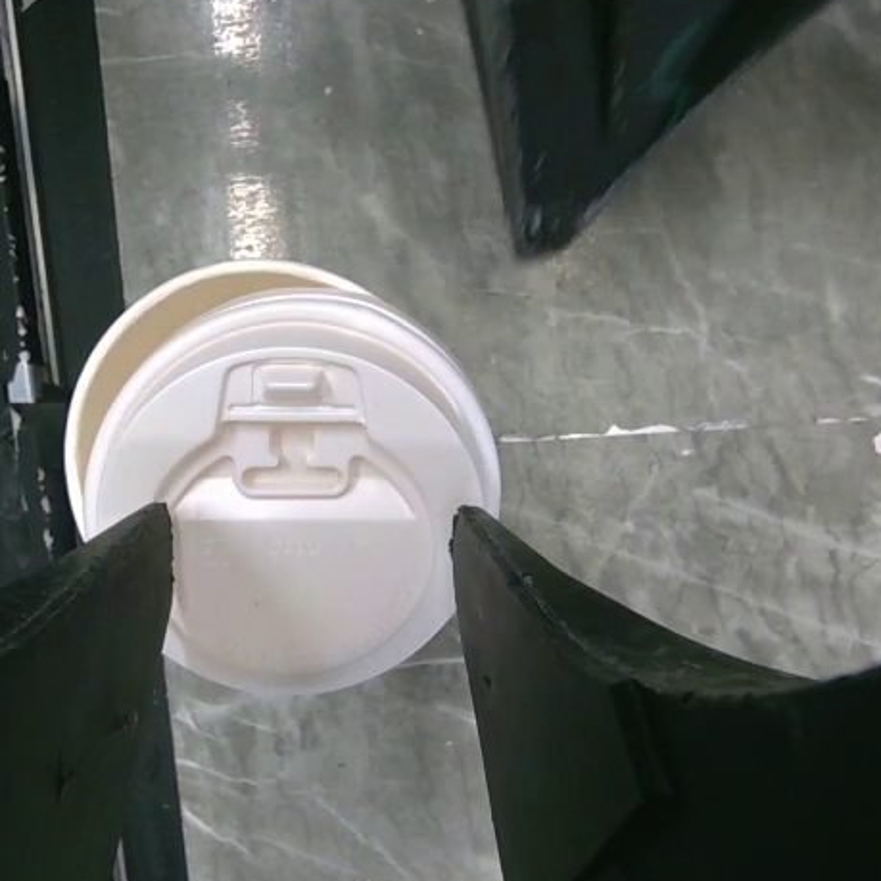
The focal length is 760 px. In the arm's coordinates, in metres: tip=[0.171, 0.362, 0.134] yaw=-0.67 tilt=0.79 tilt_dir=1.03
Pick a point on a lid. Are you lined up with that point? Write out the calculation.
Lid: at (308, 448)
Spot straight below the gripper: (311, 521)
Offset right in the image ≈ 0.000 m
Offset up in the image ≈ 0.015 m
Image right, in the arm's axes = (cos(yaw), sin(yaw)) = (cos(-0.67), sin(-0.67)) = (0.784, -0.621)
Image up, in the arm's axes = (-sin(yaw), cos(yaw)) = (0.621, 0.784)
Move = offset right × image right + offset up × image up = 0.000 × (0.784, -0.621) + 0.015 × (0.621, 0.784) = (0.009, 0.012) m
New position = tip + move = (0.171, 0.362) + (0.009, 0.012) = (0.180, 0.374) m
Length of the move = √(0.009² + 0.012²) = 0.015 m
Lined up (within 0.02 m)? 0.015 < 0.02, so yes
